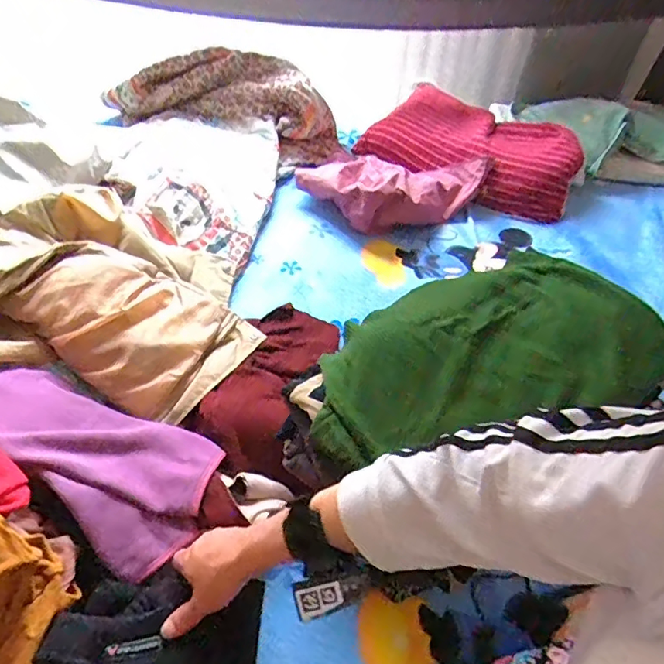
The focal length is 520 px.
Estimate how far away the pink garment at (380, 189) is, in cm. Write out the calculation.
Endpoints: (299, 188), (489, 165)
Physical size ~ 39.0 cm
Size in the image = sqrt((489 - 299)**2 + (188 - 165)**2) = 191 px
Distance = focal length * physical size / size in the image = 520 * 39.0 / 191 = 106.2 cm
